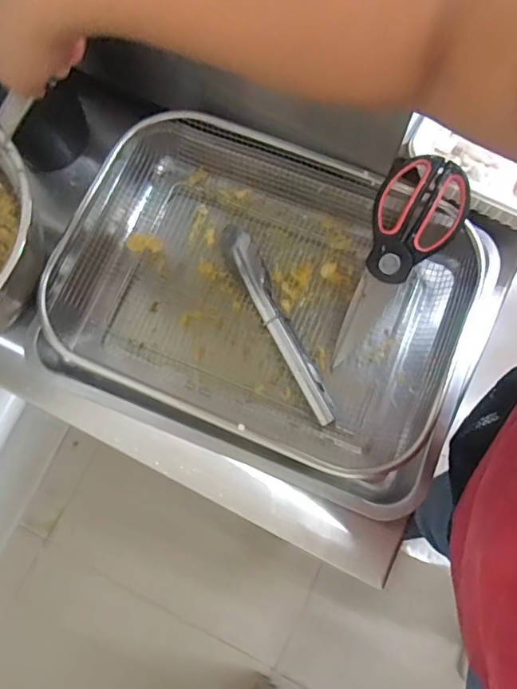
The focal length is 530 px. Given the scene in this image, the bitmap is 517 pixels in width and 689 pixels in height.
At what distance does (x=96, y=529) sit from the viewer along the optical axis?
1.234m

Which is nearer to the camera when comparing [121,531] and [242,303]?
[242,303]

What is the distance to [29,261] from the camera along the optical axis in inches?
20.28

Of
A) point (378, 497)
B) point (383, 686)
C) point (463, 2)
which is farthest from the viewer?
point (383, 686)

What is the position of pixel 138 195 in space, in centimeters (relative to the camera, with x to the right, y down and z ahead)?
(-13.3, -16.4, 58.4)

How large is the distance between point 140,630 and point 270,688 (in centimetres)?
31.2

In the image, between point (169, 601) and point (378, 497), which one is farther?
point (169, 601)

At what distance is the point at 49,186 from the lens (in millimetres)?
633

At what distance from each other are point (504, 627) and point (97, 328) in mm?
422

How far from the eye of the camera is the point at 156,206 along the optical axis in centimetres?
58.4

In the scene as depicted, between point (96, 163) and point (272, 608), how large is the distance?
3.431 feet

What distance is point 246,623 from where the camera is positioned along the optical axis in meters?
1.205

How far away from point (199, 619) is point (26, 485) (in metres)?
0.497

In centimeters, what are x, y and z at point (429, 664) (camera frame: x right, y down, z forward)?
(38.2, 71.6, 118.0)

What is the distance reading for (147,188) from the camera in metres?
0.581

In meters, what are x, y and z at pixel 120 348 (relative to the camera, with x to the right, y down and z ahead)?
(-0.139, 0.004, 0.532)

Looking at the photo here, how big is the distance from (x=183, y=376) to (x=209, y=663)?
96.3 cm

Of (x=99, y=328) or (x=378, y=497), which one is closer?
(x=378, y=497)

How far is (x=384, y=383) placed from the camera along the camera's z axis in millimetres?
517

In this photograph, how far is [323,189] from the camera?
528 mm

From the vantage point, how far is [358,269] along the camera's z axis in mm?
539

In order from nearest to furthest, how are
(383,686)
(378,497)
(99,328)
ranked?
1. (378,497)
2. (99,328)
3. (383,686)

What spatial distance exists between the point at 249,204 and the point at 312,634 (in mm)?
1049
